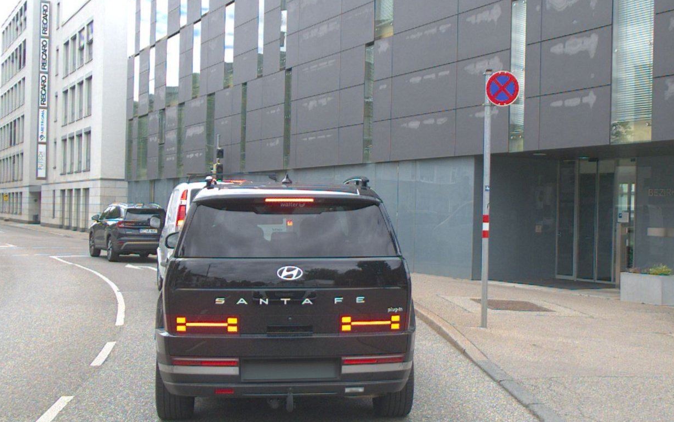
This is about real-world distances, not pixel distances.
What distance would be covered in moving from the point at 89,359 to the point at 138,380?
4.83 feet

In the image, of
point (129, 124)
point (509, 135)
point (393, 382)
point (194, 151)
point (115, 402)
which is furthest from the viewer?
point (129, 124)

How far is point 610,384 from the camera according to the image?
7.89m

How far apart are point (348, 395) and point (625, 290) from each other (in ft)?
39.4

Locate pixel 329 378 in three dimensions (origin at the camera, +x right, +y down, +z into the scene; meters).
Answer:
(-0.05, 1.06, 5.92)

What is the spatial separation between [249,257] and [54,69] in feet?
225

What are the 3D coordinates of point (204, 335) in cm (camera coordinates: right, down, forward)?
(-84, 76, 567)

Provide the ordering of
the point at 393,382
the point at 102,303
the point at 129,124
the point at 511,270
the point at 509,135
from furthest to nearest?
the point at 129,124 → the point at 511,270 → the point at 509,135 → the point at 102,303 → the point at 393,382

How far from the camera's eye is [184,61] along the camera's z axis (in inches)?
1584

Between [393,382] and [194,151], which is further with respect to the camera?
[194,151]

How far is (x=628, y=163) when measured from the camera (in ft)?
68.1

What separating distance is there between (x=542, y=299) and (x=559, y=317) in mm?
2879

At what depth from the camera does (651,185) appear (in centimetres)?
1967

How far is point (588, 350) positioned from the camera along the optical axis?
963 cm

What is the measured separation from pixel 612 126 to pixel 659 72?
142 cm

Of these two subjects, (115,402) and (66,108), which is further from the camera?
(66,108)

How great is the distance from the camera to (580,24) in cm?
1748

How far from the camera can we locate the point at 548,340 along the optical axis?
10256 millimetres

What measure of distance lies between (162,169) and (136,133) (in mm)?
4860

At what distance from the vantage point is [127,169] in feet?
160

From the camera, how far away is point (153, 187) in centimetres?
4513

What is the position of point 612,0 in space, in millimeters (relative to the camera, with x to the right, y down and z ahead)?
(5166, -3753, 16788)

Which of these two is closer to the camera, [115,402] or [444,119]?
[115,402]
